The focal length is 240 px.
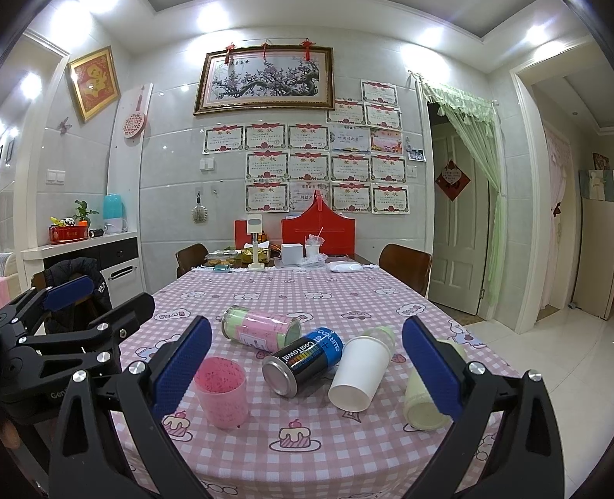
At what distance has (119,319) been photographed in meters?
0.10

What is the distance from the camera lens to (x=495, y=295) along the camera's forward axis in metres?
1.72

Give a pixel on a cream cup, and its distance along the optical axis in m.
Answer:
(423,400), 0.188 m

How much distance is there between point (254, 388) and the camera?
0.29 m

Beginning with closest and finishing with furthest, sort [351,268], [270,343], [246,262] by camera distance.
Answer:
[270,343] < [351,268] < [246,262]

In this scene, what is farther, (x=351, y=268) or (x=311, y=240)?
(x=311, y=240)

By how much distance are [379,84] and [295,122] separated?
0.71 metres

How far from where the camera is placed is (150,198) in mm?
1409

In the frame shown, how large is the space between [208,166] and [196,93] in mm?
595

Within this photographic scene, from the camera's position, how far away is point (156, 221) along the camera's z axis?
1.44 m

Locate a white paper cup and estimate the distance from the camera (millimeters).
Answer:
(360, 372), 253 millimeters

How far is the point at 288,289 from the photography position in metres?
0.75

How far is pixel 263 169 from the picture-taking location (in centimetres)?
144.5

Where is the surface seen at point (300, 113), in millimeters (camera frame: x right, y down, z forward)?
(-40, -896, 1405)

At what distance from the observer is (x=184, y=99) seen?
131.5 cm

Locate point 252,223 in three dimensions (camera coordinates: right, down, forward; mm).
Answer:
(-229, -109, 992)

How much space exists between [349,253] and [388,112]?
3.464 feet

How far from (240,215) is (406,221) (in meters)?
1.11

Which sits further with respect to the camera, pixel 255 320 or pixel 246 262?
pixel 246 262

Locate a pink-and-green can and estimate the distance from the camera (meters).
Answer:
[263, 332], 0.369 meters

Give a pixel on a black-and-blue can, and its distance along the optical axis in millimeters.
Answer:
(303, 360), 280 millimeters
